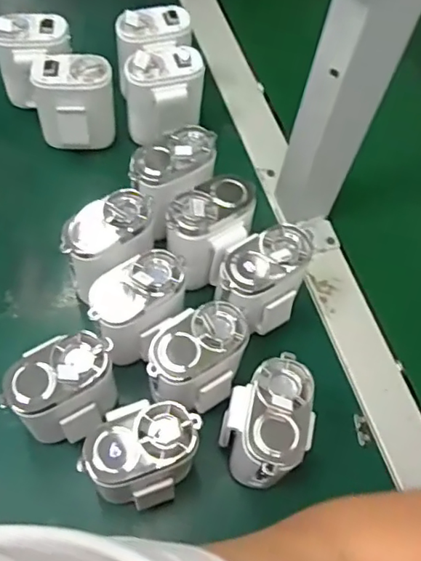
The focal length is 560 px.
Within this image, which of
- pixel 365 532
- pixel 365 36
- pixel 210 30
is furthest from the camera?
pixel 210 30

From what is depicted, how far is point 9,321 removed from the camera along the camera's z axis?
43.7cm

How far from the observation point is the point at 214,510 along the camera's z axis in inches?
15.06

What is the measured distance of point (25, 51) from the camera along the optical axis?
19.41 inches

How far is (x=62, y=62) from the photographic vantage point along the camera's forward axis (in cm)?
47.3

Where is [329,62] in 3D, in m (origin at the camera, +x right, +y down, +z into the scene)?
(0.076, -0.141, 0.379)

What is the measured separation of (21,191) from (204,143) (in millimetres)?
183

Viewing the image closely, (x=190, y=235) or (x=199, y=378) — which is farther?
(x=190, y=235)

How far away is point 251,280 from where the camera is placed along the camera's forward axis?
0.388m

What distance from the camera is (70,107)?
482 millimetres

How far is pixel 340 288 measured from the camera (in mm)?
481

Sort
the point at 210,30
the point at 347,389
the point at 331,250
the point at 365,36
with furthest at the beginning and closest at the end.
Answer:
1. the point at 210,30
2. the point at 331,250
3. the point at 347,389
4. the point at 365,36

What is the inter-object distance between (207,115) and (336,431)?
32.7 centimetres

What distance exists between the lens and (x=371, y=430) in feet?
1.370

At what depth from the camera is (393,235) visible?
51.7 cm

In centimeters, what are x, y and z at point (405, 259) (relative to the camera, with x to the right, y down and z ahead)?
(17.0, -1.6, 51.3)

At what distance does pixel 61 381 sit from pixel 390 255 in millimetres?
323

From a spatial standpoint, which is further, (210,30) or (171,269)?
(210,30)

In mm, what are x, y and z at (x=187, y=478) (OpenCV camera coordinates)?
(-17, 141, 385)

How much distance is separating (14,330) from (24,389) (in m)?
0.111

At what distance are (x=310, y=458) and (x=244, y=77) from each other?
0.395 m

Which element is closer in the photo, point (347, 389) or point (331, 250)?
point (347, 389)

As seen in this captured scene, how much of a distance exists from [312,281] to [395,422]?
13.0 centimetres
